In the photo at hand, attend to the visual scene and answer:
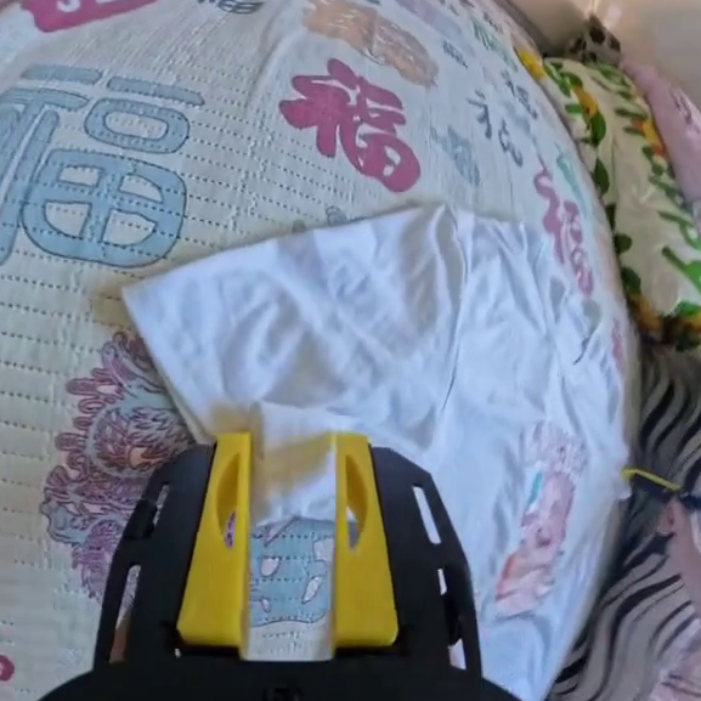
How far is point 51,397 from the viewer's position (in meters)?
0.130

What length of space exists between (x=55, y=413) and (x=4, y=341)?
5.0 centimetres

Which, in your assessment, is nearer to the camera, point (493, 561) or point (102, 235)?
point (102, 235)

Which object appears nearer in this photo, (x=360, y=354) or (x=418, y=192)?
(x=360, y=354)

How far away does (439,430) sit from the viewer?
27.4 centimetres

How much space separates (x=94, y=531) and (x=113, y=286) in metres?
0.137

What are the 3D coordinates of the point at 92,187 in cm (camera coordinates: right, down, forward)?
(-14.4, -10.7, 15.7)

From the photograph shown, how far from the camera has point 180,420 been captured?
16.8 cm

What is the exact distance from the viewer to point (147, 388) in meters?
0.161

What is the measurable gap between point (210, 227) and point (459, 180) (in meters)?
0.281

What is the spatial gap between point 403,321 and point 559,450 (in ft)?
1.028

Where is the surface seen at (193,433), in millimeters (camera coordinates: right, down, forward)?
(-85, 43, 168)

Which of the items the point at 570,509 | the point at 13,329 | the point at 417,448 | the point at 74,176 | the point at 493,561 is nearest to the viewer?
the point at 13,329

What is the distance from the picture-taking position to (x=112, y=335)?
0.155m

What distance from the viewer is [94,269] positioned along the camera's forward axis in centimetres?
15.3

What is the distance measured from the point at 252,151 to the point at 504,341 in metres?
0.288

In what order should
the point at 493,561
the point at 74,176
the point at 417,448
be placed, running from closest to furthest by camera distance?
the point at 74,176 → the point at 417,448 → the point at 493,561

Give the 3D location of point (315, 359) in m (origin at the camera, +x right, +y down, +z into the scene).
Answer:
(-0.023, 0.005, 0.221)

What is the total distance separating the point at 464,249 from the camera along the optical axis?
0.332m

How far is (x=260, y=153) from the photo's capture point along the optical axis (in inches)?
8.76

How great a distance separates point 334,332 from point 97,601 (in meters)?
0.223

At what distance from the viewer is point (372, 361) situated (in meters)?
0.247

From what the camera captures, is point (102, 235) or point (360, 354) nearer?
point (102, 235)
